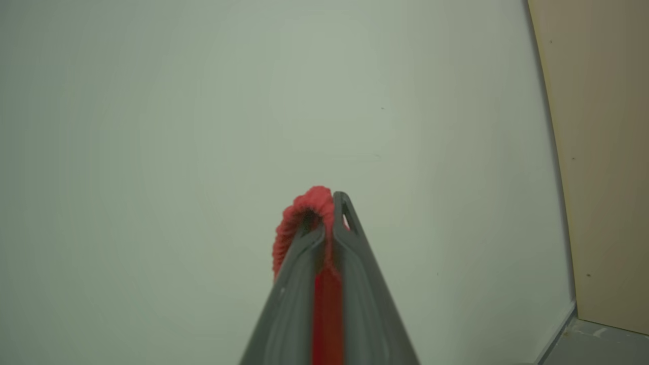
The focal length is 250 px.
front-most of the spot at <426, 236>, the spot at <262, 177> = spot at <262, 177>
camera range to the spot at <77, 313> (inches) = 10.3
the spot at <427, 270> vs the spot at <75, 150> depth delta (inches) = 9.4
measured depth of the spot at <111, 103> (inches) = 11.1
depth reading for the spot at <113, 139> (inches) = 11.1
